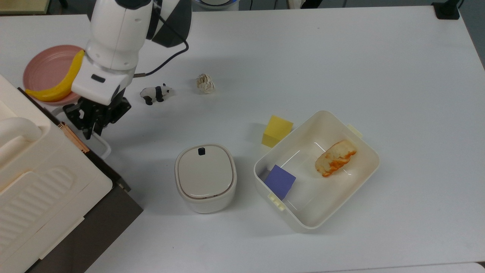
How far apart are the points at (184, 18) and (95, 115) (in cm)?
25.8
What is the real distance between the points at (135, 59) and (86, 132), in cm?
23.1
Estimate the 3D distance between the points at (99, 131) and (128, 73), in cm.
20.6
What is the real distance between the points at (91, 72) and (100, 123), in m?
0.185
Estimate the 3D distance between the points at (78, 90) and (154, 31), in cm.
17.1
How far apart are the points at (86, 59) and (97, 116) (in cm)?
14.2
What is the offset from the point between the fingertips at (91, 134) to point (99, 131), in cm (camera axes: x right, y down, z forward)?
2.0, -0.7, -1.1
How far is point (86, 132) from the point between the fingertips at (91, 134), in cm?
2.9
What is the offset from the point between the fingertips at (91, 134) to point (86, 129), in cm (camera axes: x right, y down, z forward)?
0.5, -1.1, -3.7
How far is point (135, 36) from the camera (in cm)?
53.3
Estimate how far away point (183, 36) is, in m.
0.641
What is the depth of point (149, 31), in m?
0.615
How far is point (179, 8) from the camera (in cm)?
61.1
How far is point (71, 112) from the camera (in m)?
0.641
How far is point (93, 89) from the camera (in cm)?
55.2
